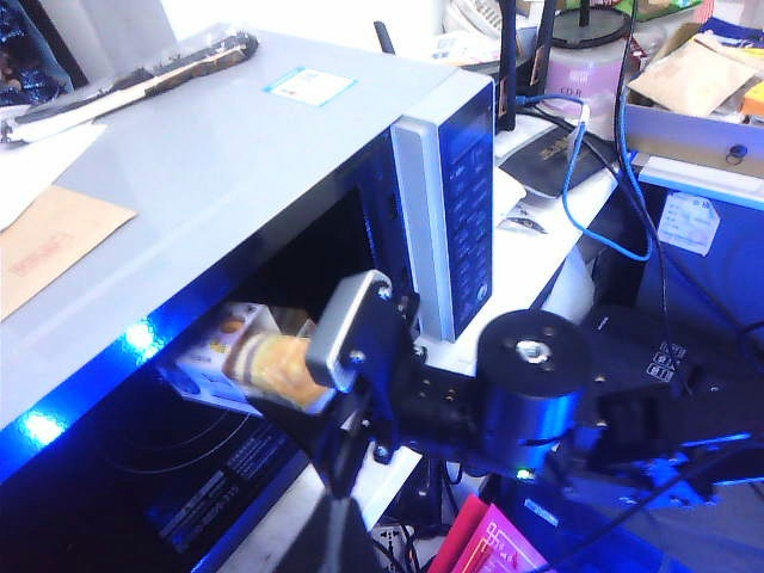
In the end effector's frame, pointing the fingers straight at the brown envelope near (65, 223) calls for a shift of 19.3 cm to the left and 4.8 cm down.
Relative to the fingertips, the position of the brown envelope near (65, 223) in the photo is higher.
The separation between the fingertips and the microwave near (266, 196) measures 26.6 cm.
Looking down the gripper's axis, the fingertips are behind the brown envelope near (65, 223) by 24.3 cm.
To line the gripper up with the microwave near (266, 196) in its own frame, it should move 7.0 cm to the left and 3.3 cm down.
